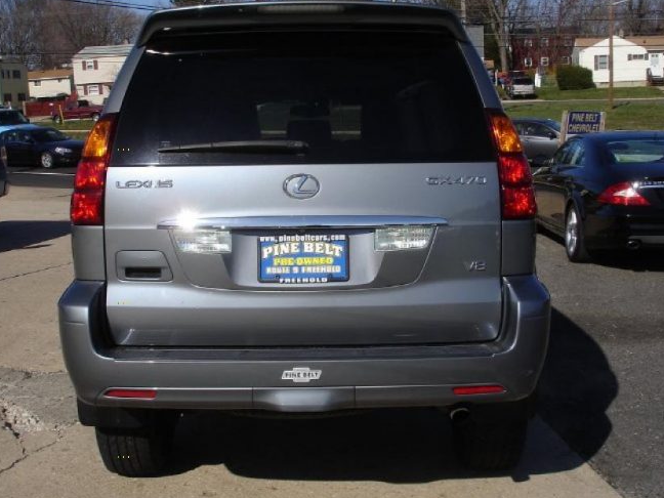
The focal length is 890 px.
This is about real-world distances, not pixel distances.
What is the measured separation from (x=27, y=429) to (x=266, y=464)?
4.86 feet

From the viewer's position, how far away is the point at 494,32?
80.1 metres

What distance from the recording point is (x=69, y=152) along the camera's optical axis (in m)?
29.9

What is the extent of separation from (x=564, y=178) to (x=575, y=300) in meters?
2.74

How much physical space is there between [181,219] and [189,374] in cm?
62

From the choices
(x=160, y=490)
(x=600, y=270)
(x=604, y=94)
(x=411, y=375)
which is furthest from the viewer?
(x=604, y=94)

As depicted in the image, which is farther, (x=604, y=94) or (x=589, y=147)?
(x=604, y=94)

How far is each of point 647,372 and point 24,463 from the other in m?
3.97

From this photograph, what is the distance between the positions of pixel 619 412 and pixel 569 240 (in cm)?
523

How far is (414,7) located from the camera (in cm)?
369

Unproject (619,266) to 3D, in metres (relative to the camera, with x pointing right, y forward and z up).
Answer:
(3.21, 9.92, -0.20)

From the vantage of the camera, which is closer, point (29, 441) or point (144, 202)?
point (144, 202)

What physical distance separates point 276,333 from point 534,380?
3.57 feet

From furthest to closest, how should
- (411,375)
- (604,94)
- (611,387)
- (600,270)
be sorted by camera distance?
(604,94), (600,270), (611,387), (411,375)

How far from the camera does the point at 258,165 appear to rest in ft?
11.7

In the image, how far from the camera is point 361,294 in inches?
140

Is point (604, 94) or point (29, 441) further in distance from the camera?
point (604, 94)

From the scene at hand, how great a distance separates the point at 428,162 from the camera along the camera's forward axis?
362 cm

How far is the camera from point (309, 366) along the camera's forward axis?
3.49 metres

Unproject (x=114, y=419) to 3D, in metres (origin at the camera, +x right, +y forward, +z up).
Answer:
(-0.94, 3.81, -0.74)

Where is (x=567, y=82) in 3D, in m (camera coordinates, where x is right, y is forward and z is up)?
(19.55, 73.93, 13.84)

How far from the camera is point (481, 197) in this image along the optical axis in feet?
11.9

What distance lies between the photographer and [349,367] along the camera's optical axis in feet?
11.5
